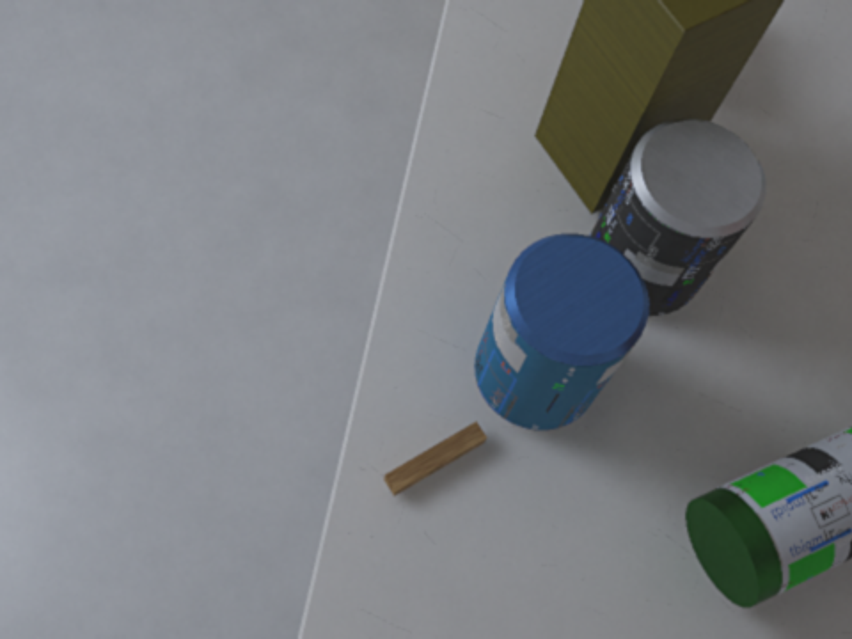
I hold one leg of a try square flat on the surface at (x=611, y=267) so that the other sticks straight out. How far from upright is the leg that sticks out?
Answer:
0 degrees
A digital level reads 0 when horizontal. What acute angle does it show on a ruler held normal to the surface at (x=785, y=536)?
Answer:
75 degrees
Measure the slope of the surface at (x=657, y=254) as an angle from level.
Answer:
90 degrees
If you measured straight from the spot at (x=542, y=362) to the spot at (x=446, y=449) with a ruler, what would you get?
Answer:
0.096 m
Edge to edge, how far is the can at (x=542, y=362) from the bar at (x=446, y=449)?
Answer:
0.014 m
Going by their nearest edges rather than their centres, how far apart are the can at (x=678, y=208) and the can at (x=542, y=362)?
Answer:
0.029 m
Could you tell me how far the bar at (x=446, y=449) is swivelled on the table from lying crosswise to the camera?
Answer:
33 degrees
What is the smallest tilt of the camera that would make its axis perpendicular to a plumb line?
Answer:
65 degrees
